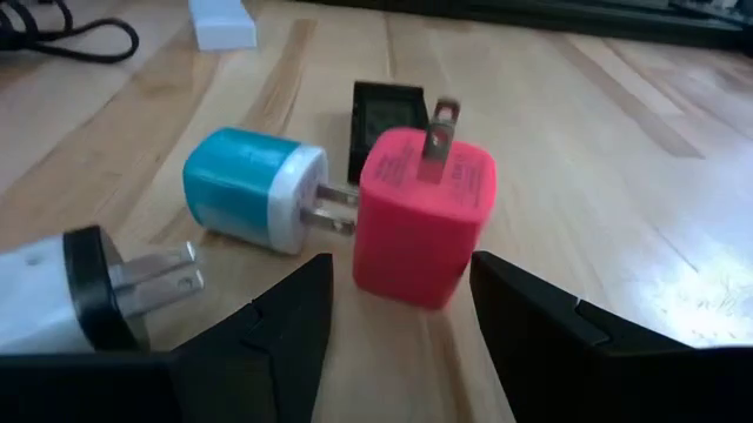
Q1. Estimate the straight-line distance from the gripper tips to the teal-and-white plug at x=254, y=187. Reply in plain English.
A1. It measures 2.0 inches.

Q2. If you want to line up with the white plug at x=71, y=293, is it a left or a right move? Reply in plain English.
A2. My answer: left.

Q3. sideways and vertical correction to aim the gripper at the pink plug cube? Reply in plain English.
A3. Move 0.0 inches right and 0.9 inches up to align with the pink plug cube.

